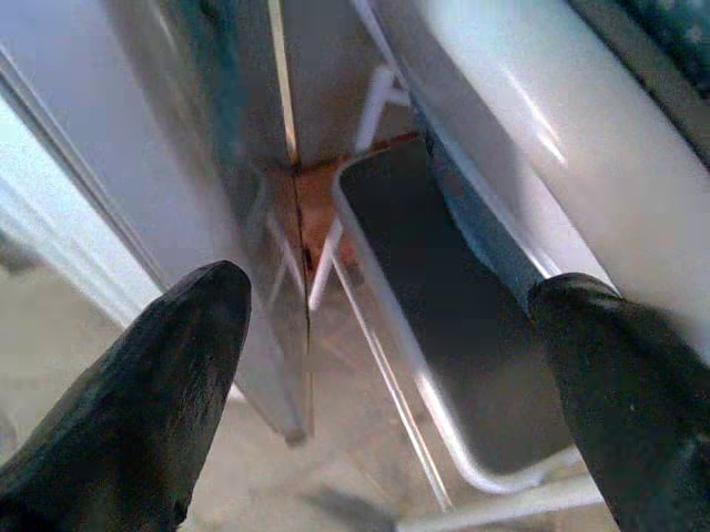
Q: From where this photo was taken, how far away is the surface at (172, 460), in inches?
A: 2.5 inches
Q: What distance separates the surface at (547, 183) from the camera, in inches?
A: 3.5 inches
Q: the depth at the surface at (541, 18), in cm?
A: 8.3 centimetres
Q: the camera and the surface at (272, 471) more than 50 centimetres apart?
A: yes
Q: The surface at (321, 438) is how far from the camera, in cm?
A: 74.0 centimetres
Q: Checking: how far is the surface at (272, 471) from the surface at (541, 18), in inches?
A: 29.8 inches
